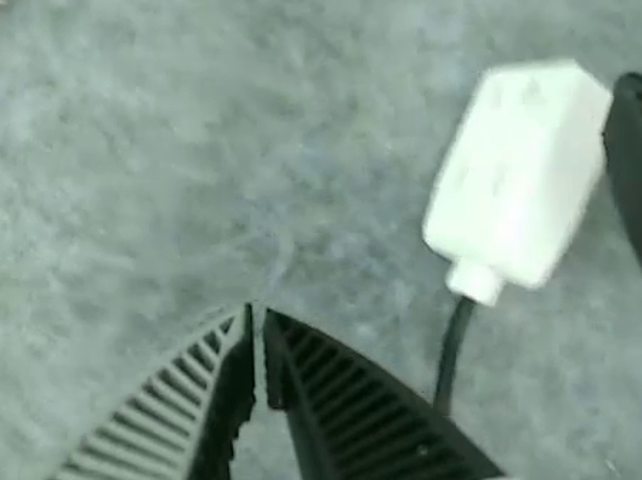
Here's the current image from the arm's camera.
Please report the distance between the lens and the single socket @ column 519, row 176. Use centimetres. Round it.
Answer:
15
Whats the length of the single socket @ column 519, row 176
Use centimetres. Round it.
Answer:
6
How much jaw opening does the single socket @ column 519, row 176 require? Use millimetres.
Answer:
37
